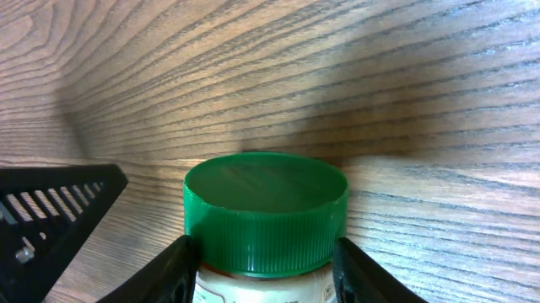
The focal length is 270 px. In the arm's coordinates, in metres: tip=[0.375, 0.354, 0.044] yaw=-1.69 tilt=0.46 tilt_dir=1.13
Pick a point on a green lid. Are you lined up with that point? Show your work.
Green lid: pixel (285, 235)
Spot straight below the gripper: (267, 250)
Gap right in the picture ≈ 0.009 m
Gap up in the picture ≈ 0.013 m
Picture right, in the arm's axes = (cos(yaw), sin(yaw)) = (cos(-1.69), sin(-1.69)) = (-0.119, -0.993)
Picture up, in the arm's axes = (-sin(yaw), cos(yaw)) = (0.993, -0.119)
Move = gap right × picture right + gap up × picture up = 0.009 × (-0.119, -0.993) + 0.013 × (0.993, -0.119) = (0.012, -0.010) m
Goal = tip + move = (0.375, 0.354) + (0.012, -0.010) = (0.387, 0.344) m
Length of the move = √(0.012² + (-0.010)²) = 0.016 m
Lined up (within 0.02 m)? 0.016 < 0.02, so yes
